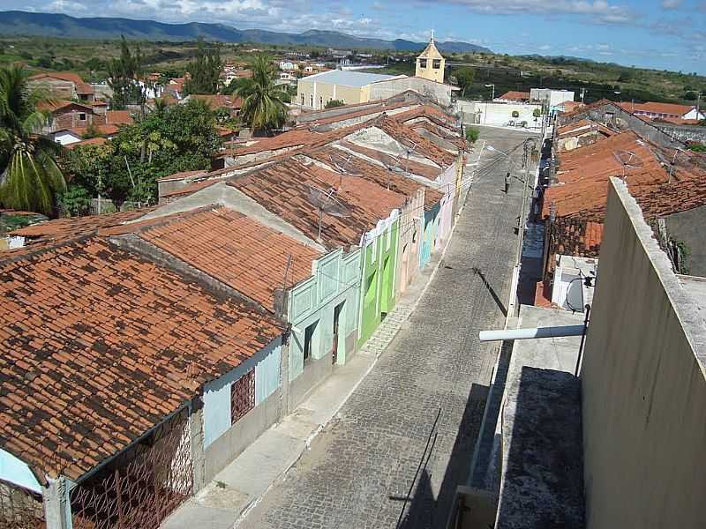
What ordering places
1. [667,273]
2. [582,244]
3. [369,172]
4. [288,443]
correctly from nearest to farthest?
[667,273], [288,443], [582,244], [369,172]

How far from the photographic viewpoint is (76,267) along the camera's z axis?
45.3 feet

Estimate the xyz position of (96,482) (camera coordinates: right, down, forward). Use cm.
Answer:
(-384, 327, 1034)

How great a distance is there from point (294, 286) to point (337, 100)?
5761cm

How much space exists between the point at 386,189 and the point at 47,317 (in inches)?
565

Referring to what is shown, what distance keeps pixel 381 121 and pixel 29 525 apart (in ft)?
82.1

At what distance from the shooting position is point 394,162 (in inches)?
1111

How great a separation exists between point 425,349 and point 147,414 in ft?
36.5

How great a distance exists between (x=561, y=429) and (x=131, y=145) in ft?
95.8

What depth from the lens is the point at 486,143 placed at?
205 feet

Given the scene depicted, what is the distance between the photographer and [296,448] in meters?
14.8

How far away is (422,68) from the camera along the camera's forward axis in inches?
2867

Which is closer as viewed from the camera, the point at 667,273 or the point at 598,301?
the point at 667,273

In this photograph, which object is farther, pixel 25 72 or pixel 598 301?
pixel 25 72

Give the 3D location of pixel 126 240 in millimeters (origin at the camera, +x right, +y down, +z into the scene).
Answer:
(-5017, -538, 15297)

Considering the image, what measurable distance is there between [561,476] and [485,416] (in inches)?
338

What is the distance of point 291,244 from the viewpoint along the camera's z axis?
58.6ft

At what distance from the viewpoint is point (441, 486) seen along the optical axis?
14.2 meters

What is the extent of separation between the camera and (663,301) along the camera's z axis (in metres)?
5.46

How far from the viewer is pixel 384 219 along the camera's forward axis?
21.1 metres

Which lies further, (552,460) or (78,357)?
(78,357)

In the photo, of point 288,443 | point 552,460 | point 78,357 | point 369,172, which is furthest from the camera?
point 369,172

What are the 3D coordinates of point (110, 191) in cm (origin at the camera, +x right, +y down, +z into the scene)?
(-1153, -346, 3284)
